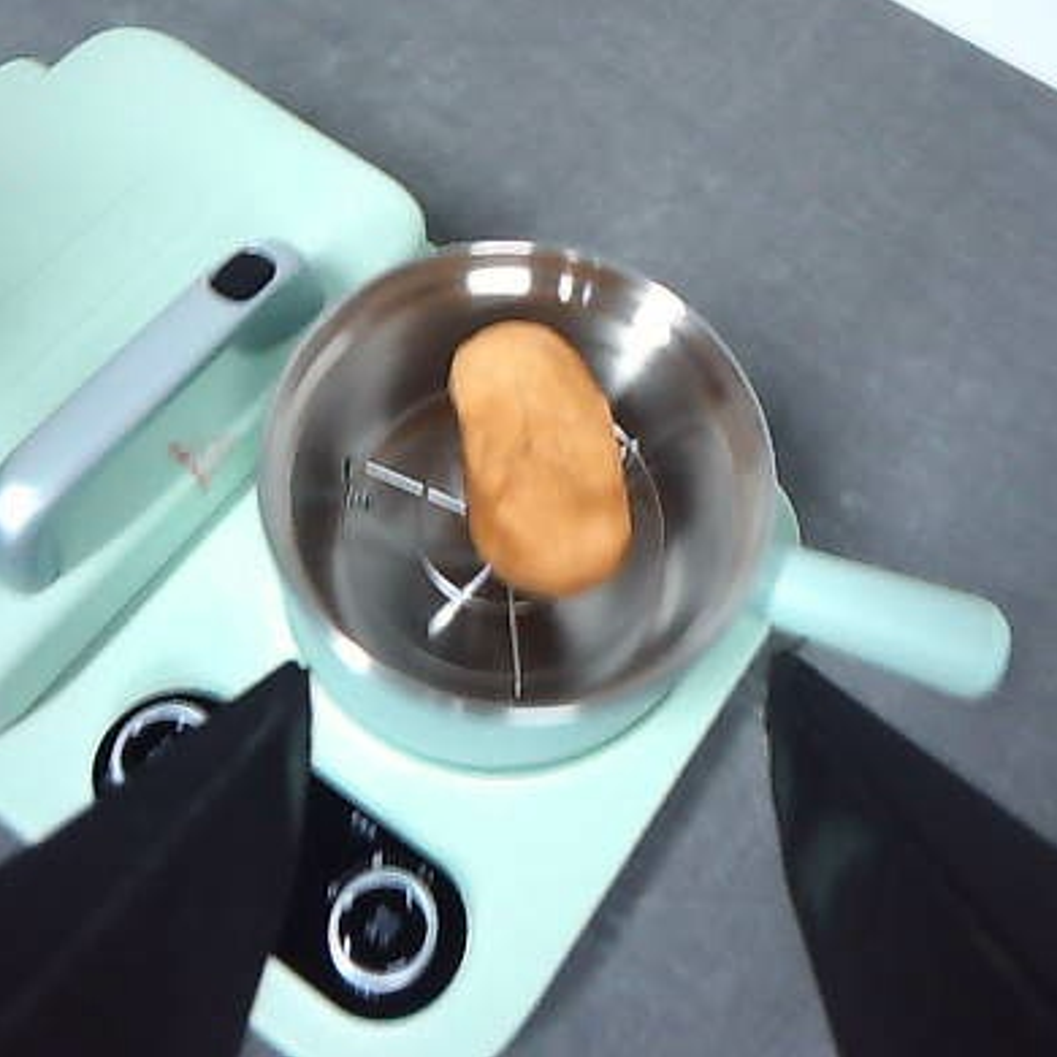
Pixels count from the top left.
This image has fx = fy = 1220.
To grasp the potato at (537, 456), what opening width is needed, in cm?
4.8 cm

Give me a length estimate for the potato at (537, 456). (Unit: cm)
8.9 cm

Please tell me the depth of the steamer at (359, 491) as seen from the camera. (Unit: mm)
406 mm

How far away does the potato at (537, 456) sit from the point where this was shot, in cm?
36.9 cm

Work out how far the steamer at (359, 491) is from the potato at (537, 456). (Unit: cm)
7.1 cm

